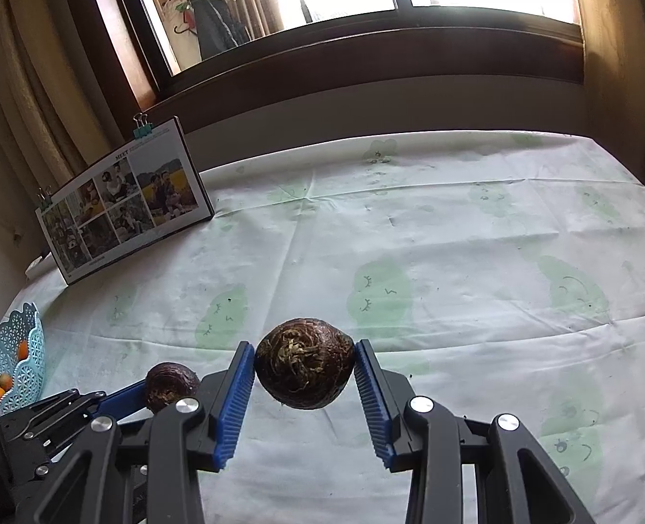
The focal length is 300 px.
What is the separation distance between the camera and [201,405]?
7.2 cm

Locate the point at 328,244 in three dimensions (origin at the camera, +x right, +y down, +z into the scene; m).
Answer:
(0.005, -0.016, 0.260)

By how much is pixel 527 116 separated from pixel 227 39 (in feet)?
5.00

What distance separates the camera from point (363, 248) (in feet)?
0.80

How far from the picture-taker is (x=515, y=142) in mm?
319

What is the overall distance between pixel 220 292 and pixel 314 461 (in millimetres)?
165

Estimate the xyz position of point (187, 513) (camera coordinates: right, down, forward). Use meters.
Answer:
(-0.025, 0.048, 0.037)

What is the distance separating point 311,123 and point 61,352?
64.1cm

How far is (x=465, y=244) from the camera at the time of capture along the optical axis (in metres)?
0.22

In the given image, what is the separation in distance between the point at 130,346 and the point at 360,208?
25.7cm

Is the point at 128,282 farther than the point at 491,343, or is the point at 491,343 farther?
the point at 128,282

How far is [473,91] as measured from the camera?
1.696ft

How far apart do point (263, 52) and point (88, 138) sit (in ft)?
1.78

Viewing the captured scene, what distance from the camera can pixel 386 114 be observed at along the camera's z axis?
590mm

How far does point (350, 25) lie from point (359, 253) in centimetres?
64.8

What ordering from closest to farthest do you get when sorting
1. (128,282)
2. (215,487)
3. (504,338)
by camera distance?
1. (215,487)
2. (504,338)
3. (128,282)

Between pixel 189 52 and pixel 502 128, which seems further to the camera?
pixel 189 52

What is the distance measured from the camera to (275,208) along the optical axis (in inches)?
12.98

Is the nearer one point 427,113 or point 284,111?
point 427,113

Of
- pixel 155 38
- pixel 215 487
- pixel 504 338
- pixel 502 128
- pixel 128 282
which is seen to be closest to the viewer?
pixel 215 487

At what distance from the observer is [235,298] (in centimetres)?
23.8

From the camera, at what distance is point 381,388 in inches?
3.39

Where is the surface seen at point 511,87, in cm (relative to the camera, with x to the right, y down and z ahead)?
(43.3, -39.5, 48.5)
